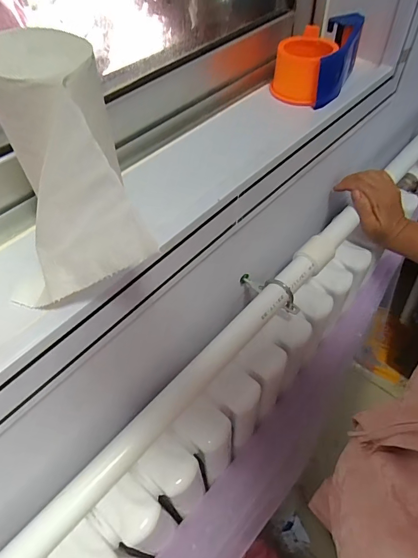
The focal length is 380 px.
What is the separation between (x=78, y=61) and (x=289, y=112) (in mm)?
328

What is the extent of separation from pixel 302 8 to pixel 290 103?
0.139 metres

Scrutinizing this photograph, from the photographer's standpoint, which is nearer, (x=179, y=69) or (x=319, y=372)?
(x=179, y=69)

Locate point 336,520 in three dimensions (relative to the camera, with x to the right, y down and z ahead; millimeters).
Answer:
(111, 210, 333)

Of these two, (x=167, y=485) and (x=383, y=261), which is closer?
(x=167, y=485)

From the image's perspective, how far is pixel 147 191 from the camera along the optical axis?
44.7 centimetres

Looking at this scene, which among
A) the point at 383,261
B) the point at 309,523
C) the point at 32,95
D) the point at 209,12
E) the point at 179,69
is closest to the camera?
the point at 32,95

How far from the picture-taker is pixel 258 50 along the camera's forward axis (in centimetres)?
51.3

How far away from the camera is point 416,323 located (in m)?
1.427

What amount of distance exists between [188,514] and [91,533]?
0.195 meters

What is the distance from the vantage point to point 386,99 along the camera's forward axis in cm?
58.8

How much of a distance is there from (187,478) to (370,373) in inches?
47.21

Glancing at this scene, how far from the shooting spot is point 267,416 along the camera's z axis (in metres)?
0.628

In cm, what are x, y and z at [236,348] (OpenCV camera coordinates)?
(3.2, 8.3, 45.5)

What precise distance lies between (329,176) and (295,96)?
0.487ft

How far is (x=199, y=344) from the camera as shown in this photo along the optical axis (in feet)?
1.874

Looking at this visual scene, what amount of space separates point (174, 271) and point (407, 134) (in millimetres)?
716

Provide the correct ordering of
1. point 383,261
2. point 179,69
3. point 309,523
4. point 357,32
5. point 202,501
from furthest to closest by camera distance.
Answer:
point 309,523
point 383,261
point 202,501
point 357,32
point 179,69

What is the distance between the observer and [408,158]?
0.660 metres

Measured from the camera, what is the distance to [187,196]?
0.466 metres

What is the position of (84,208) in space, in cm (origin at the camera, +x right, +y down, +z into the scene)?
(-8.0, -4.5, 24.6)

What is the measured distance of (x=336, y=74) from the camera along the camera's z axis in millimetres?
464
